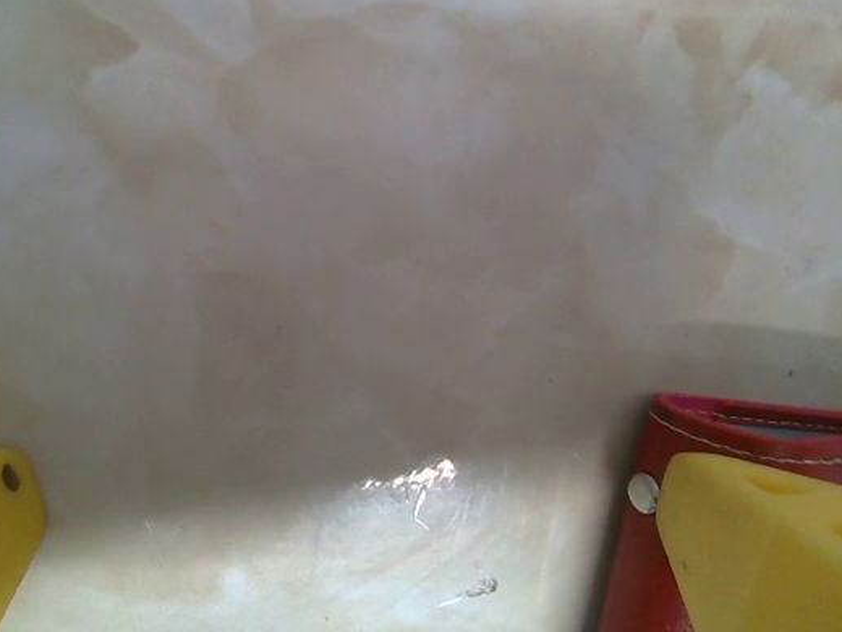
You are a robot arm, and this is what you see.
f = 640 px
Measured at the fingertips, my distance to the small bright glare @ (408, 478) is 0.017 m.
